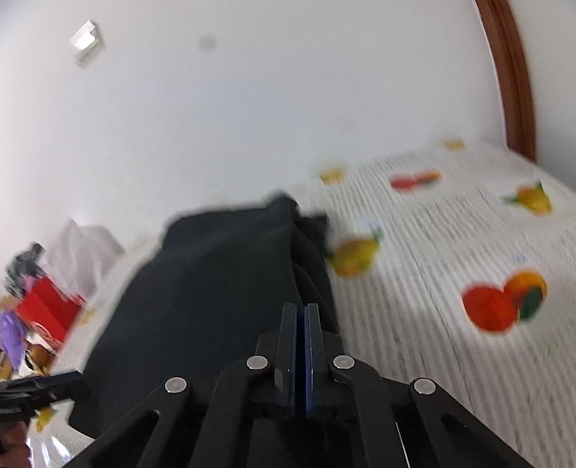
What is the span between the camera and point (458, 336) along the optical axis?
0.151 meters

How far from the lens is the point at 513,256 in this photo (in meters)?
0.177

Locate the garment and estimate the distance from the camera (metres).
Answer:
(219, 294), 0.168 metres

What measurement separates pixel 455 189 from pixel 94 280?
2.667 feet

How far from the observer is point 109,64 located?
1.222 feet

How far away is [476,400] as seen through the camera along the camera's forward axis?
10.8cm

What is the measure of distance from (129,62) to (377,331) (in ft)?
1.995

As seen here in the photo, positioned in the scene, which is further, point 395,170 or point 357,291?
point 395,170

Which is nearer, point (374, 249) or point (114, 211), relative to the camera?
point (374, 249)

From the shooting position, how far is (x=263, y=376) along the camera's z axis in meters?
0.070

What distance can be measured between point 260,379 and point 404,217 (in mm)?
272

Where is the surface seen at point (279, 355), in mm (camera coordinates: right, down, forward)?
(-3, 38, 76)

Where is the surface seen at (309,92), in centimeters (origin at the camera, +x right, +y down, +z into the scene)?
(3.6, -24.7, 41.0)

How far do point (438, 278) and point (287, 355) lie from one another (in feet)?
0.597

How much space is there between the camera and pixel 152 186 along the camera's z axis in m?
0.526

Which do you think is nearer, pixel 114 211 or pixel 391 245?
pixel 391 245

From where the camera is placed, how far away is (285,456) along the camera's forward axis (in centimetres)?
8.3

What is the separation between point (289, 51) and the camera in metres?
0.373
